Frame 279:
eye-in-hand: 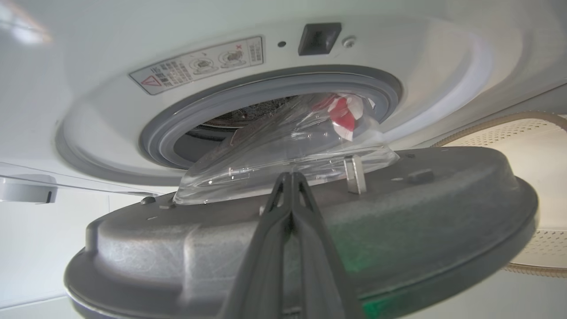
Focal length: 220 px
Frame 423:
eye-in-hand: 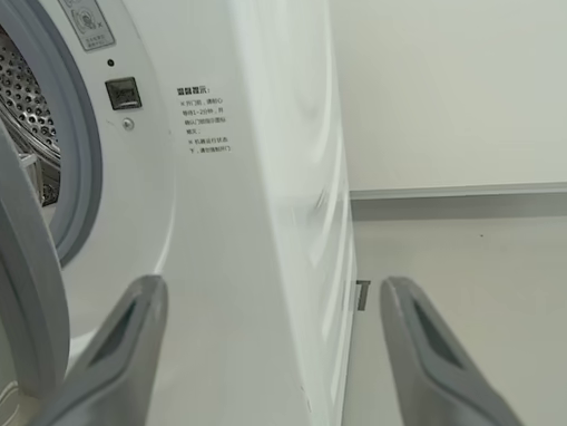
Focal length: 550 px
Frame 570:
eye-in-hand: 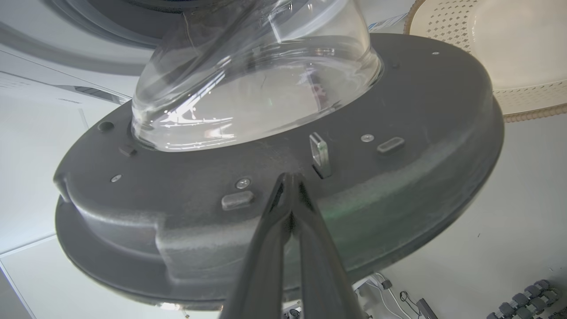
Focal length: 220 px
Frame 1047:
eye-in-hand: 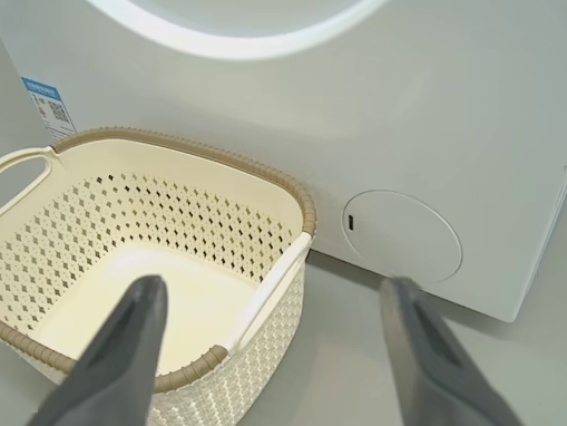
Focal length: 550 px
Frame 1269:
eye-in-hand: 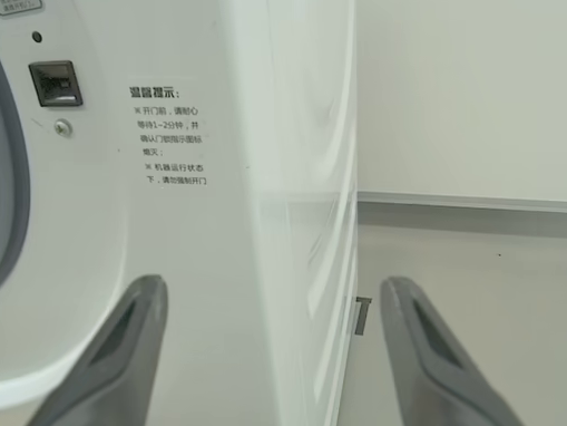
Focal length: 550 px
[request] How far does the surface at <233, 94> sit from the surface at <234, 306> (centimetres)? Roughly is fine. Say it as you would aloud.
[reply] eleven centimetres
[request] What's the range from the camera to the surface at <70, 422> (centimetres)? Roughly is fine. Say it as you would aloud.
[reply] seven centimetres
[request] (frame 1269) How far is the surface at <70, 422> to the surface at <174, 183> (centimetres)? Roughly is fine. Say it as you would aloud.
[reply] nineteen centimetres
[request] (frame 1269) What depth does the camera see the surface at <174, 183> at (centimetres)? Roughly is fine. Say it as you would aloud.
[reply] twenty-five centimetres
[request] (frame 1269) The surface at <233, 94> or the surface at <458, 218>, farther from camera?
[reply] the surface at <458, 218>
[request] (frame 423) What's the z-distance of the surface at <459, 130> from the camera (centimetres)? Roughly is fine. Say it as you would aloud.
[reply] ninety-five centimetres
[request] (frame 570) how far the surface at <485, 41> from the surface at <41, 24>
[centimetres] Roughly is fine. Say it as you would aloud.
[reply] sixty-three centimetres
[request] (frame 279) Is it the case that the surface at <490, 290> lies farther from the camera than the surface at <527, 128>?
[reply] yes
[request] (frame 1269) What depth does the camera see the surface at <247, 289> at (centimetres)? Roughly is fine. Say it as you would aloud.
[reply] twenty-eight centimetres
